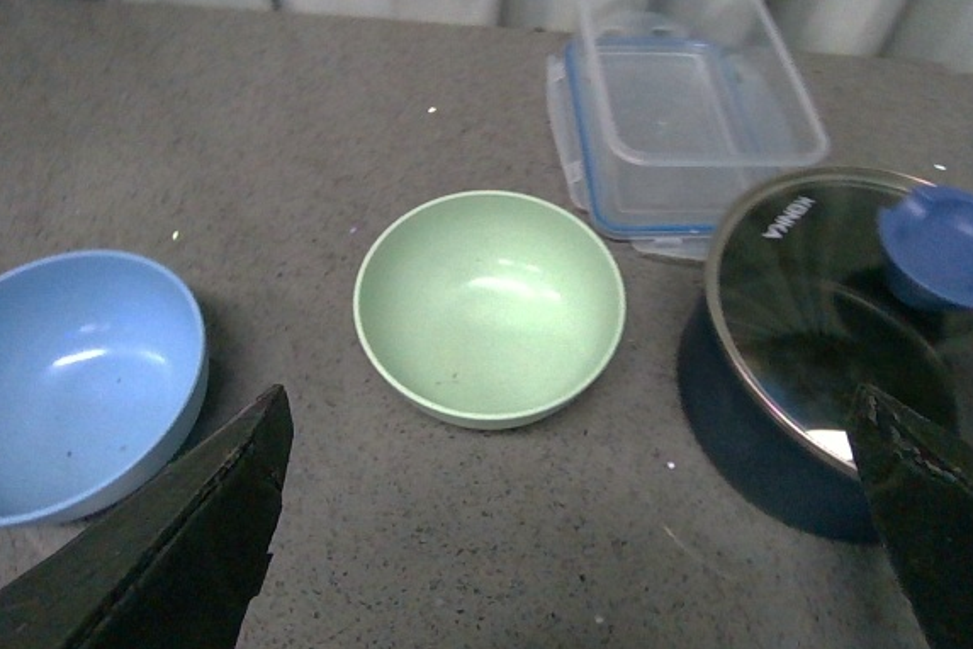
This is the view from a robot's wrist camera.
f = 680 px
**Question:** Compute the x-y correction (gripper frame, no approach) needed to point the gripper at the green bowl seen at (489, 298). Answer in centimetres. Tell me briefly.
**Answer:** The gripper should go 1.5 cm left and 15.1 cm down.

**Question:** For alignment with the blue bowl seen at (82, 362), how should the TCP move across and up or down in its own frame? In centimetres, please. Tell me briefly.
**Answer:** Move 22.9 cm left and 15.9 cm down.

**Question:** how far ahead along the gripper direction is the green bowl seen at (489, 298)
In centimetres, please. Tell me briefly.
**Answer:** 25.2 cm in the pointing direction.

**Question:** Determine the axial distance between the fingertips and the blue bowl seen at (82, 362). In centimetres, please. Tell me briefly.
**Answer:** I'd say 20.0 cm.

